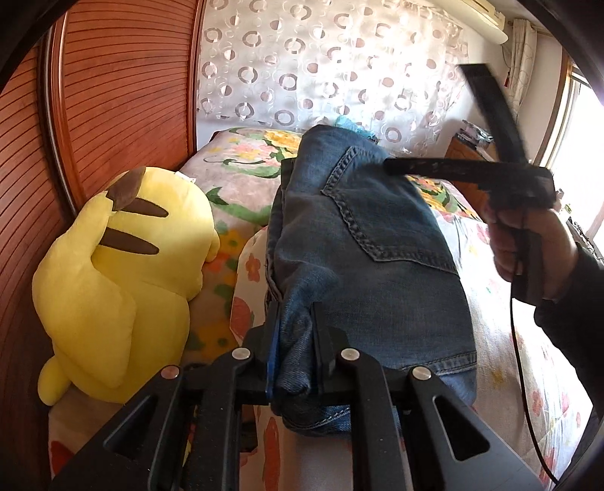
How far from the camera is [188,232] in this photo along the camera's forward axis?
33.8 cm

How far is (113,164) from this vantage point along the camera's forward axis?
16.27 inches

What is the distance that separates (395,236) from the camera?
0.493ft

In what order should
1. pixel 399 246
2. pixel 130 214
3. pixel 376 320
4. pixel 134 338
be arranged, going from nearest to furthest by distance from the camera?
pixel 376 320 → pixel 399 246 → pixel 134 338 → pixel 130 214

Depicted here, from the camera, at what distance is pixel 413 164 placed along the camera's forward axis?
16.7 centimetres

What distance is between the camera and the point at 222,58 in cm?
122.4

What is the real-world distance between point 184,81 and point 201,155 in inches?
12.91

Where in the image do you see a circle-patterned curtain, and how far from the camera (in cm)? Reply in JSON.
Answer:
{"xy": [340, 68], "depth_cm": 130.7}

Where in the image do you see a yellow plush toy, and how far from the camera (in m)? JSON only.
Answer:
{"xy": [125, 272], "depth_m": 0.235}

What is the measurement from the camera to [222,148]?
2.725 feet

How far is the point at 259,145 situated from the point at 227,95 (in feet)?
3.274

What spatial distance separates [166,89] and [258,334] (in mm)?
837

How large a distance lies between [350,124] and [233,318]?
5.778ft

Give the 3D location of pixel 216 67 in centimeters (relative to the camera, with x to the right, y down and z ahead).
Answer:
(-60.1, -141.1, 127.2)

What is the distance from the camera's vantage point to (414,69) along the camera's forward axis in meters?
1.216

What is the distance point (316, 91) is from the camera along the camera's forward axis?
1458mm

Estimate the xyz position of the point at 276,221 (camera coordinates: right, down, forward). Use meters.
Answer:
(-0.014, -0.023, 0.167)

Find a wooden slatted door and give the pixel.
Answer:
[113, 94]

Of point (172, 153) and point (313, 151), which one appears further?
point (172, 153)

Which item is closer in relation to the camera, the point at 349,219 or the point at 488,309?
the point at 349,219
